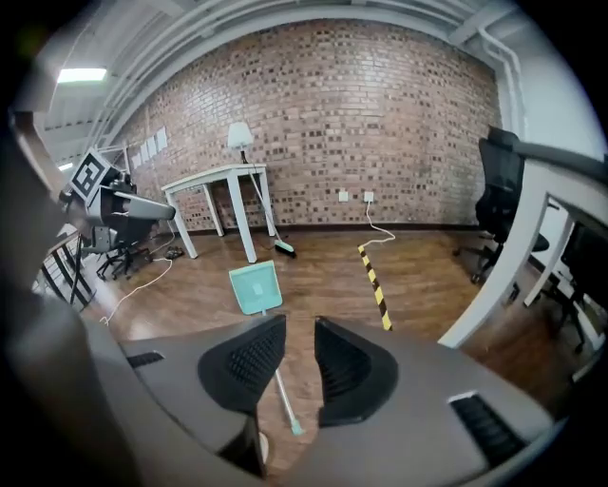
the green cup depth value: Not in frame
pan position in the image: <255, 285>
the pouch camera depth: Not in the image
